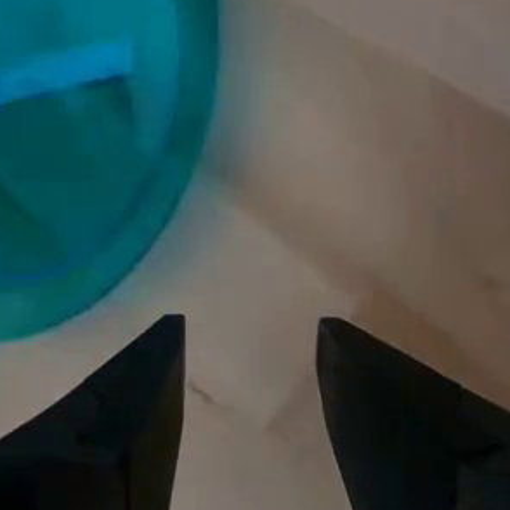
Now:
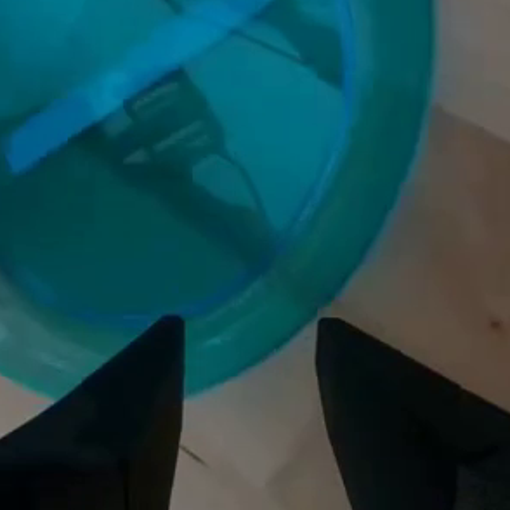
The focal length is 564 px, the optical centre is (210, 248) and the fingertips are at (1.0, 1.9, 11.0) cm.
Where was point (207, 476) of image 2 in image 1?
[212, 413]
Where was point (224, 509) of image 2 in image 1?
[226, 443]
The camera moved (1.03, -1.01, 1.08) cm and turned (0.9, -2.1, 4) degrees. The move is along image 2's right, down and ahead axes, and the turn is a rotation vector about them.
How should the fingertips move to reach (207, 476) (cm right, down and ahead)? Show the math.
In image 1: (212, 413)
Lens distortion: small
With the camera's turn undone = (212, 413) rotated by (-0.9, 2.1, -4) degrees = (245, 422)
Parallax in y = 422 - 476 = -54 px
Pixels from centre = 422 - 248 = 174 px
Depth = (focal length * move down - pixels from centre * move ahead) / parallax = (564 * (-1.01) - 174 * 1.08) / (-54) = (-569.64 - 187.92) / (-54) = -757.56 / (-54) = 14.0 cm
Right of the camera = (x - centre x) * depth / focal length = (207 - 210) * 14.0 / 564 = -0.1 cm
Down from the camera = (y - centre y) * depth / focal length = (476 - 248) * 14.0 / 564 = 5.7 cm
From the fingertips = (right, down, depth) - fingertips = (-0.1, 5.7, 14.0) - (1.0, 1.9, 11.0) = (-1.1, 3.8, 3.0) cm
Between the fingers? no
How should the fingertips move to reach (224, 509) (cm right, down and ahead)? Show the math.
In image 1: (226, 443)
Lens distortion: small
With the camera's turn undone = (226, 443) rotated by (-0.9, 2.1, -4) degrees = (261, 451)
Parallax in y = 451 - 509 = -58 px
Pixels from centre = 451 - 248 = 203 px
Depth = (focal length * move down - pixels from centre * move ahead) / parallax = (564 * (-1.01) - 203 * 1.08) / (-58) = (-569.64 - 219.24) / (-58) = -788.88 / (-58) = 13.6 cm
Right of the camera = (x - centre x) * depth / focal length = (224 - 210) * 13.6 / 564 = 0.3 cm
Down from the camera = (y - centre y) * depth / focal length = (509 - 248) * 13.6 / 564 = 6.3 cm
From the fingertips = (right, down, depth) - fingertips = (0.3, 6.3, 13.6) - (1.0, 1.9, 11.0) = (-0.7, 4.4, 2.6) cm
Between the fingers? no
